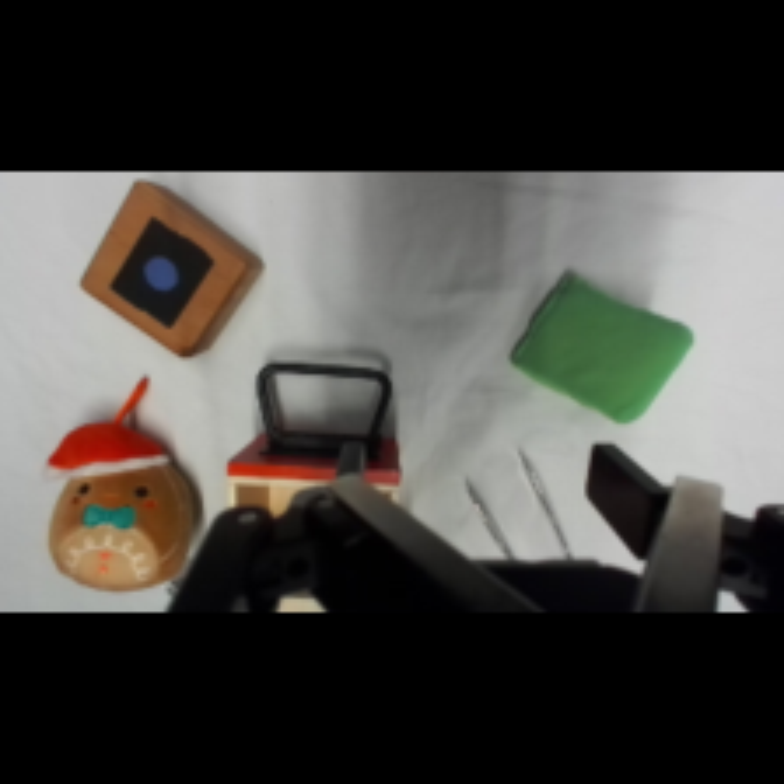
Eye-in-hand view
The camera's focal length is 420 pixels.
1. I'm curious how wide the green block is. Answer in centimetres.
The real-world width of the green block is close to 7.4 centimeters.
2. So how far is the green block at pixel (614,358) from the brown cube at pixel (162,264) in centimetres?
The Euclidean distance from the green block at pixel (614,358) to the brown cube at pixel (162,264) measures 33.5 centimeters.
3. The length of the green block is what in centimetres?
The span of the green block along its longest direction is 10.4 centimeters.
